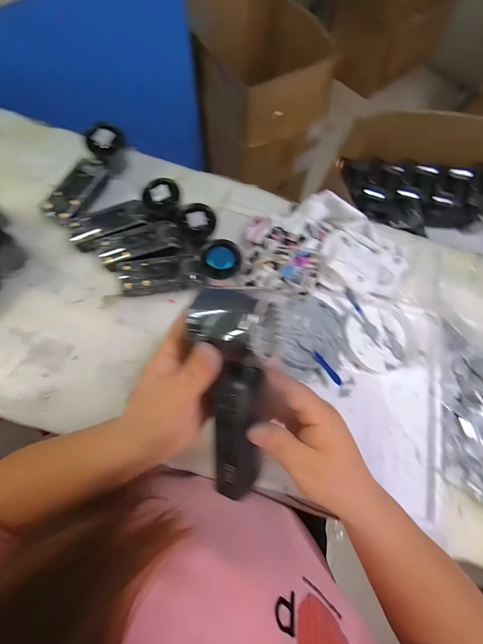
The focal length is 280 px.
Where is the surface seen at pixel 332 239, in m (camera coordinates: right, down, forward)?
(0.133, -0.120, 0.407)

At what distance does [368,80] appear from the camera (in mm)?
1601

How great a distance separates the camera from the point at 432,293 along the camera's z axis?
0.440 metres

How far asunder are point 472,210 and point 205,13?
3.878ft

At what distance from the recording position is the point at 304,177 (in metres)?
1.161

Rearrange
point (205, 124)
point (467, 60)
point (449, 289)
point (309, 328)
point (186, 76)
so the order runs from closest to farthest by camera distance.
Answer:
point (309, 328) < point (449, 289) < point (186, 76) < point (205, 124) < point (467, 60)

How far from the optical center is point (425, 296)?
44.0cm

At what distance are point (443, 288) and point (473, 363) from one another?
123 mm

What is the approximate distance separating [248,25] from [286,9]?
15.2 centimetres

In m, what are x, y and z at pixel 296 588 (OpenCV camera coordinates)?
(0.038, 0.186, 0.195)

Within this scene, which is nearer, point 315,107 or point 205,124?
point 315,107

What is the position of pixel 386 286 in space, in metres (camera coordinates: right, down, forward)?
(0.222, -0.054, 0.427)

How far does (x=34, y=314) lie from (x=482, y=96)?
183.8 centimetres

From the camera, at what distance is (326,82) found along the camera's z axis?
2.794ft

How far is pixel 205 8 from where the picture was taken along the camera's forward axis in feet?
3.398

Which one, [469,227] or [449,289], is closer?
[449,289]

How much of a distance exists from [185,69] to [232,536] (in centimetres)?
111.7

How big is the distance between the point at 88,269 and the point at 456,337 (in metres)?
0.527

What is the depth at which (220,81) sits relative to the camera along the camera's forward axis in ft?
3.014

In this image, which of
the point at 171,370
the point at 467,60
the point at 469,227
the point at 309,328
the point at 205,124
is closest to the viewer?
the point at 171,370

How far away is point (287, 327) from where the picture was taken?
1.223ft

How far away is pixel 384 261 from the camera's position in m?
0.425

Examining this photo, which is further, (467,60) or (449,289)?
(467,60)
